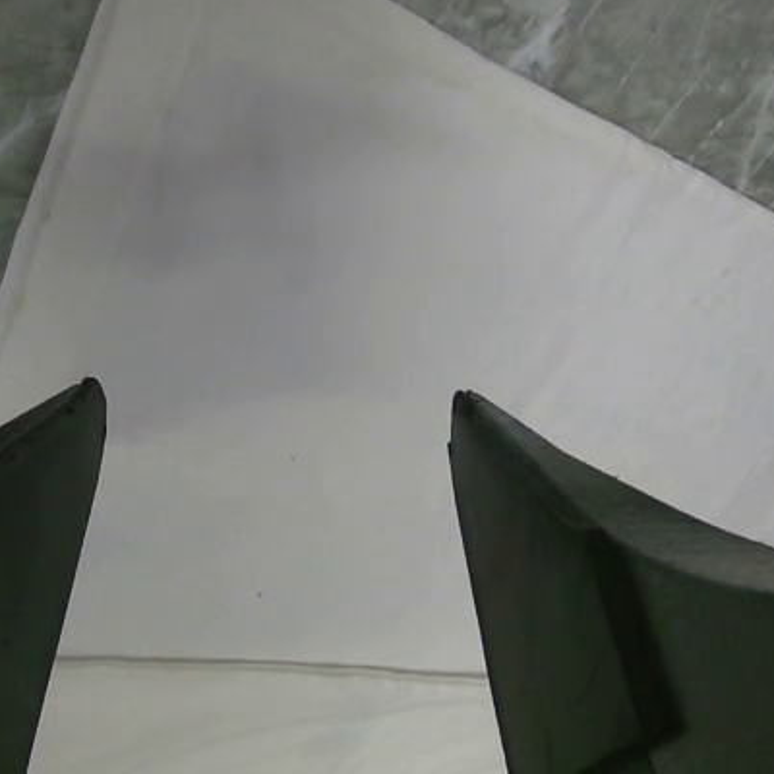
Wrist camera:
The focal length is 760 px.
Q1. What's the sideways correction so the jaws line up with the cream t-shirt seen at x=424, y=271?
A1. 4.6 cm to the right.

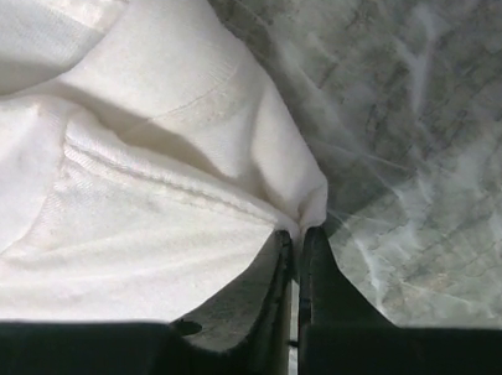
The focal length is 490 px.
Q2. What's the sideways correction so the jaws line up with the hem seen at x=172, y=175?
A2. 3.4 cm to the left.

